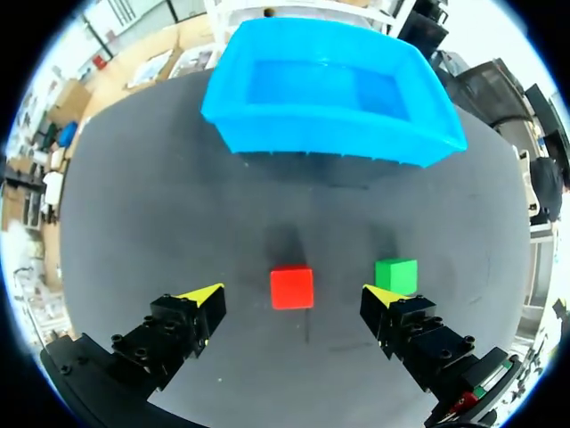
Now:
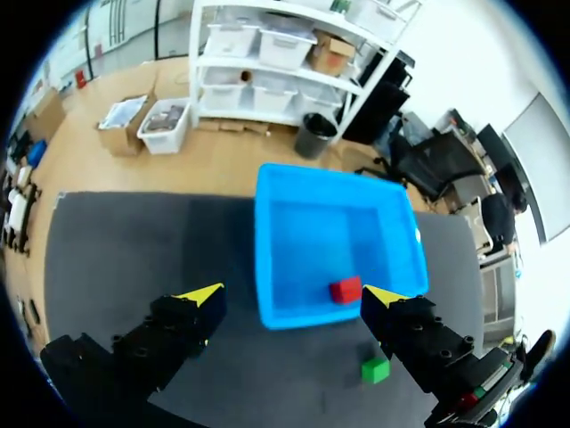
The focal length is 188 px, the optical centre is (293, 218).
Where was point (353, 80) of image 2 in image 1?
[383, 11]
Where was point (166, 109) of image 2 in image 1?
[194, 57]
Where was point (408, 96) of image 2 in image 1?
[447, 33]
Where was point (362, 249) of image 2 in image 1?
[377, 105]
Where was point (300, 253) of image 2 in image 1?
[293, 96]
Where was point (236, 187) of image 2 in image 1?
hidden
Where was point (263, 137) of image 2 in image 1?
hidden
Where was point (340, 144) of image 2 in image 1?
hidden
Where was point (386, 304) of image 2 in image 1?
on the gripper
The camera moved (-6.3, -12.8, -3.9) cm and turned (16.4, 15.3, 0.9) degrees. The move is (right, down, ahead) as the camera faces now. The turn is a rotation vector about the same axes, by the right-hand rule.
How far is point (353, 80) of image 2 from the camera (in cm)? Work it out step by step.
Same point in image 1: (383, 11)
Lens distortion: too large to triangulate
Estimated depth ≈ 98.9 cm
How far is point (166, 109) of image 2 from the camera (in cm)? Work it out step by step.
Same point in image 1: (194, 57)
Lens distortion: too large to triangulate
Estimated depth ≈ 96.7 cm
